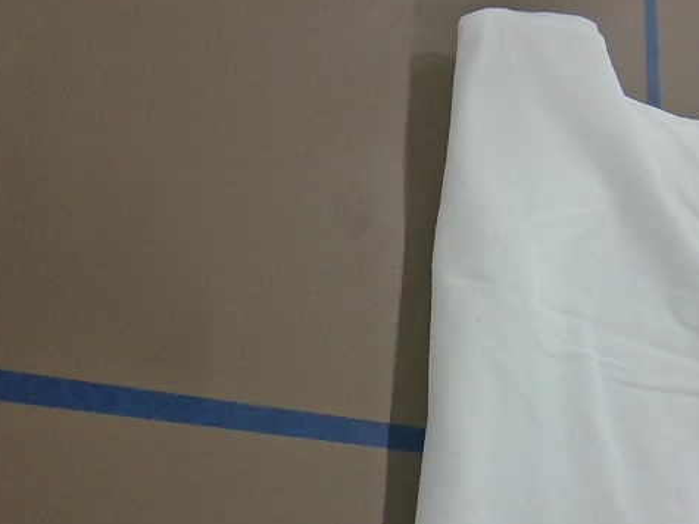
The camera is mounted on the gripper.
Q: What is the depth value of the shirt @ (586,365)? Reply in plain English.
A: That's 0.302 m.
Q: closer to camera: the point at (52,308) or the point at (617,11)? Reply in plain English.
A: Pretty sure it's the point at (52,308).
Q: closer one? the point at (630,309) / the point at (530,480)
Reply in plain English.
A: That's the point at (530,480).
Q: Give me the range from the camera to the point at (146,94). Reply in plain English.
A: About 0.265 m.
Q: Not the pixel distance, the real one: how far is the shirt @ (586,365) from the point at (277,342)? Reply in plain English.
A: Straight line: 0.140 m.
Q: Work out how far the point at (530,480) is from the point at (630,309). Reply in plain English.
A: Roughly 0.102 m in a straight line.
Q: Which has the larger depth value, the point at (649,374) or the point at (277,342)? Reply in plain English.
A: The farther one is the point at (649,374).
